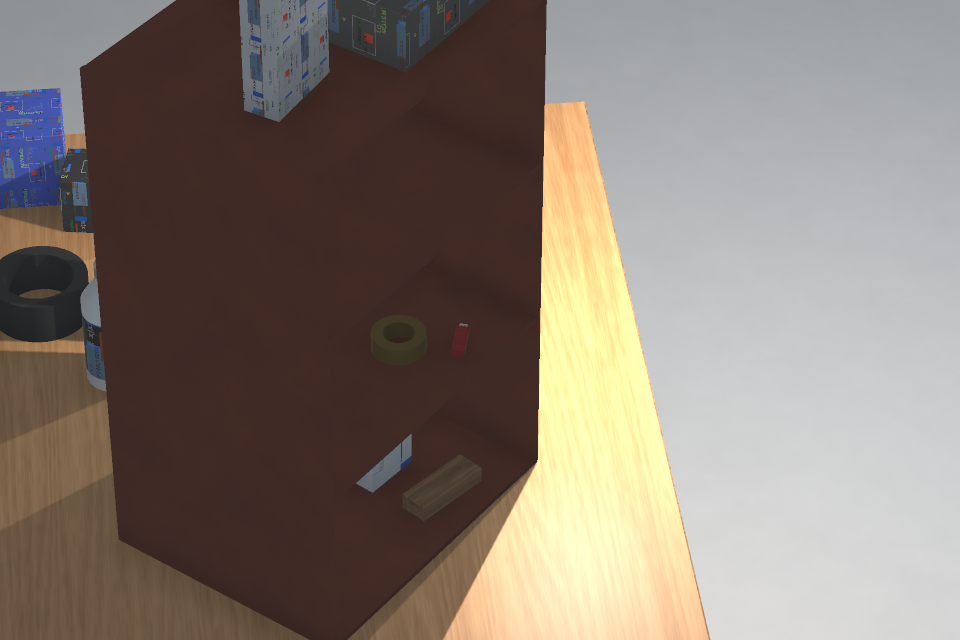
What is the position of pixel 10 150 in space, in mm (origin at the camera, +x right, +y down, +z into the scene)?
(-521, -188, 3916)

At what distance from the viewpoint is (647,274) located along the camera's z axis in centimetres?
490.1

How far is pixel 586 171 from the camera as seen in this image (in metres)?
4.03

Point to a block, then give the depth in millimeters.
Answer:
(441, 487), 3572 millimeters

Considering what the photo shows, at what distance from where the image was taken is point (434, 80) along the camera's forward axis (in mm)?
3167

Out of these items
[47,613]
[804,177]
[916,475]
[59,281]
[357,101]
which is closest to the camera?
[357,101]

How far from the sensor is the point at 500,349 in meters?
3.47

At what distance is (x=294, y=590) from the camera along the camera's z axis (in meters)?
3.41

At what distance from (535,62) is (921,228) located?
1763mm

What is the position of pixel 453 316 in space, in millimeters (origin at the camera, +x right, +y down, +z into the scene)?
(-26, -3, 3512)

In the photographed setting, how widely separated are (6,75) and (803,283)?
1.25 meters

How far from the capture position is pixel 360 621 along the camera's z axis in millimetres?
3449

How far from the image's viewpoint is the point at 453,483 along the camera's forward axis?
357.7cm

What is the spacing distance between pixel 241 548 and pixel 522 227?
0.42 meters

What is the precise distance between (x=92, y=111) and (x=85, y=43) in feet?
7.06

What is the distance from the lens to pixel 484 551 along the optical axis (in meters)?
3.54

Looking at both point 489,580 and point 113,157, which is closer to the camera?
point 113,157

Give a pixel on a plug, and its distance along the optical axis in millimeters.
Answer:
[460,340], 3470 millimeters
